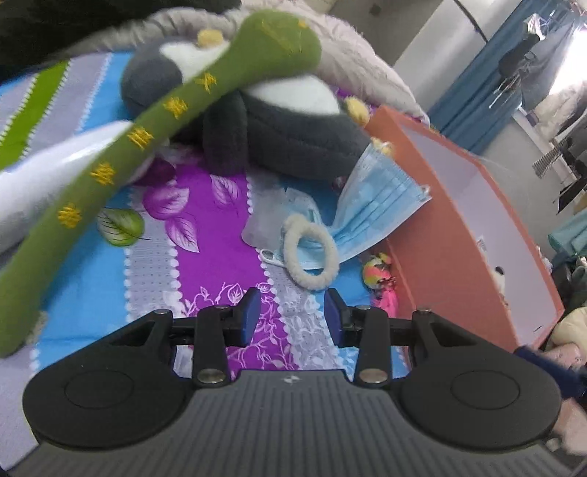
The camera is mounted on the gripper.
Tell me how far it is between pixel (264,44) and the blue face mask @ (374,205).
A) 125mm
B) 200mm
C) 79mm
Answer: B
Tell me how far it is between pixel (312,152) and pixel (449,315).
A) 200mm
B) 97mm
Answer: A
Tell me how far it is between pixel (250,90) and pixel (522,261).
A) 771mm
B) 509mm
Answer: B
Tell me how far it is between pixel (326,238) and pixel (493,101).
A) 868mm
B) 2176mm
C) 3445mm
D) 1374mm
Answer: B
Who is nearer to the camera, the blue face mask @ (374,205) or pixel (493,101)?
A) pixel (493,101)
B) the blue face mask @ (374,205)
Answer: B
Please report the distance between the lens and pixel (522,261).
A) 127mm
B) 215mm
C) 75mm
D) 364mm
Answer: D
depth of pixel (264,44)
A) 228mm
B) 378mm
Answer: A
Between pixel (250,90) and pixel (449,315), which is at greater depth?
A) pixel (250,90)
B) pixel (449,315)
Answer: A
